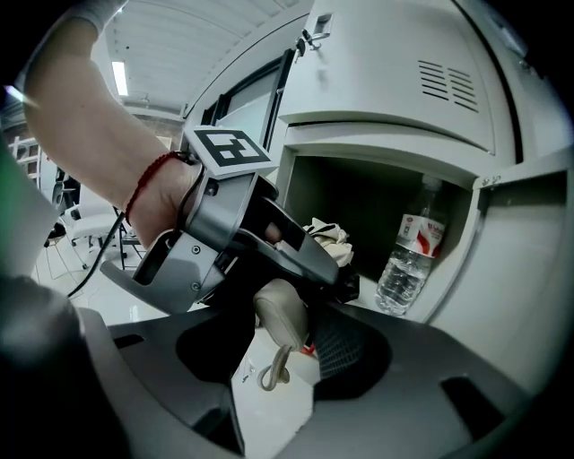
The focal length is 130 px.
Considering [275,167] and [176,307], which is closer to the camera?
[176,307]

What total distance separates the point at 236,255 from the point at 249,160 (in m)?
0.091

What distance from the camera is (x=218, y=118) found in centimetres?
197.4

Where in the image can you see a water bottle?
(408, 261)

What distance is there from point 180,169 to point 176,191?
0.80 inches

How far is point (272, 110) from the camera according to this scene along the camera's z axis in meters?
1.082

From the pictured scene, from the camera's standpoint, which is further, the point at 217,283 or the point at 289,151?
the point at 289,151

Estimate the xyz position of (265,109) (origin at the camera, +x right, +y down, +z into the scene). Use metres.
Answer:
(-0.229, -1.298, 1.167)

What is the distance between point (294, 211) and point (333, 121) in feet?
0.519

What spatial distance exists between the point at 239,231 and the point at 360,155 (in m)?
0.159

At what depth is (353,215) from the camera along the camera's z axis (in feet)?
1.380

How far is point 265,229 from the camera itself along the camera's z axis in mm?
112

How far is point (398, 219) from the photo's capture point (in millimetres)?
336

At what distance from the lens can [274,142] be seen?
0.647 feet

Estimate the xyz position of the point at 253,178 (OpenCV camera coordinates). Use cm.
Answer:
(-2.8, -4.2, 10.5)

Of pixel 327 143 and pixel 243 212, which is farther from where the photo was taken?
pixel 327 143

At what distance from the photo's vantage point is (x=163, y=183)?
0.292 ft

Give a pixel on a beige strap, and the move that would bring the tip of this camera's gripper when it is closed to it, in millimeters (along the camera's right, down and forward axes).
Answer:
(280, 314), offset (3, -11, -45)

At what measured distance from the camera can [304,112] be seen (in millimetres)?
136
